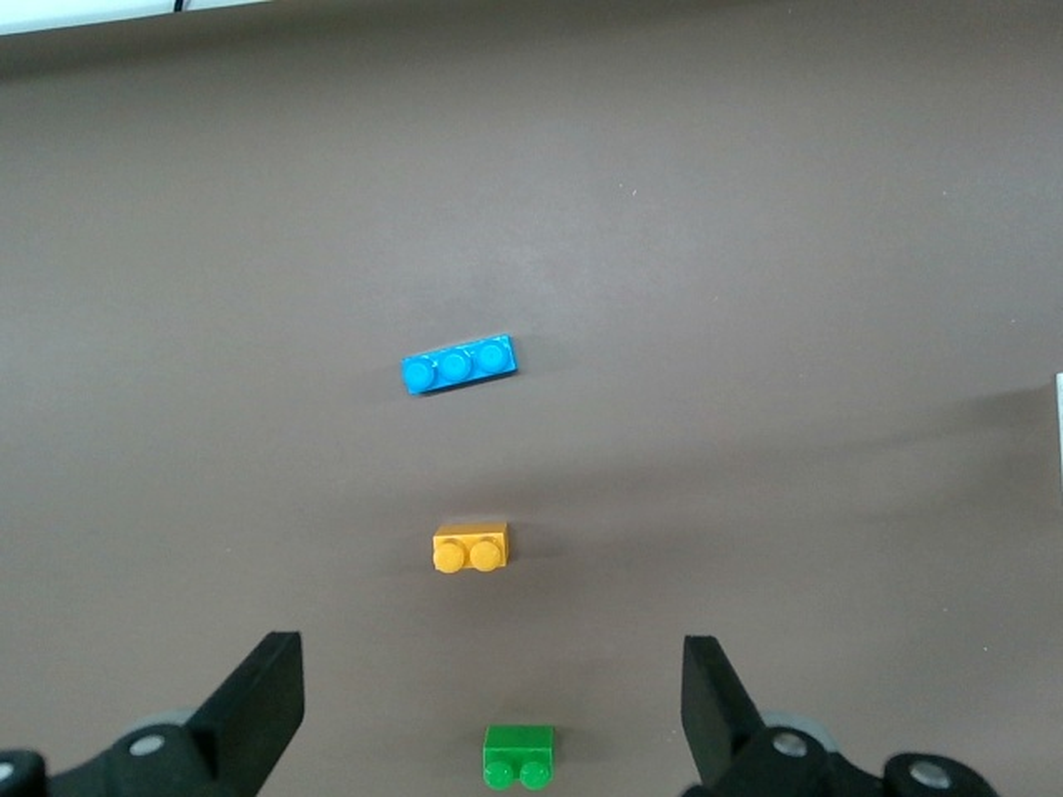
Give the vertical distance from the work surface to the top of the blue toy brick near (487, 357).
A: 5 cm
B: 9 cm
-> A
